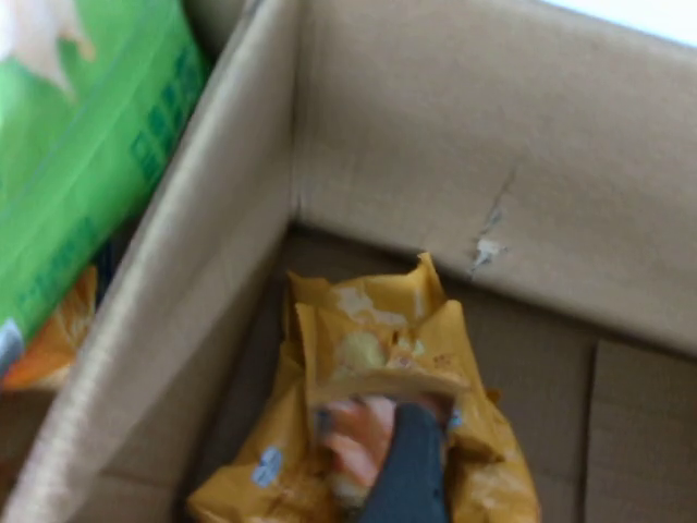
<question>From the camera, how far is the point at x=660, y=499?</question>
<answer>about 34.3 cm</answer>
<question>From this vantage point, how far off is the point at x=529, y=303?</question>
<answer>about 37.7 cm</answer>
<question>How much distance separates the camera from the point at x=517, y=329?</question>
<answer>about 37.0 cm</answer>
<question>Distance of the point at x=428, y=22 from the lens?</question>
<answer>about 23.7 cm</answer>
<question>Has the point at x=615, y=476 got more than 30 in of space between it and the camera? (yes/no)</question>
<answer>no</answer>
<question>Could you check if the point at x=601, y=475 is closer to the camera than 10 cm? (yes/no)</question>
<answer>no</answer>
